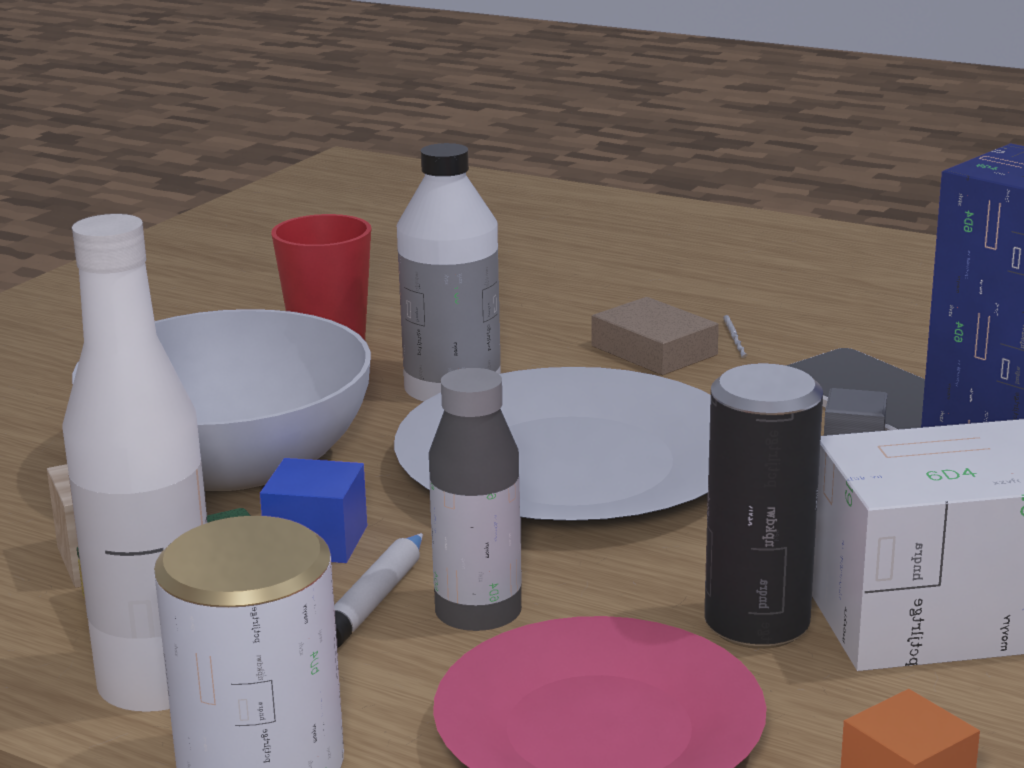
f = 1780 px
What's the camera depth reading for the bottle at column 475, row 505, in cm? Use a full sentence.
=> Measured from the camera, the bottle at column 475, row 505 is 87.1 cm away.
Depth ordering question: the bowl at column 264, row 382 in front of the surface at column 710, row 464 relative to the camera?
=> No
What depth does the camera see the surface at column 617, row 428 at, in cm? Use a full sentence.
=> The distance from the camera to the surface at column 617, row 428 comes out to 110.8 cm.
Please report the distance between the lens and the surface at column 774, row 243. In cm, please. Use a full sentence.
=> The surface at column 774, row 243 appears at a camera distance of 143.3 cm.
which of the surface at column 629, row 379 and the surface at column 723, row 437 does the camera see from farther away
Use a full sentence.
=> Of the pair the surface at column 629, row 379 and the surface at column 723, row 437, the one farther out is the surface at column 629, row 379.
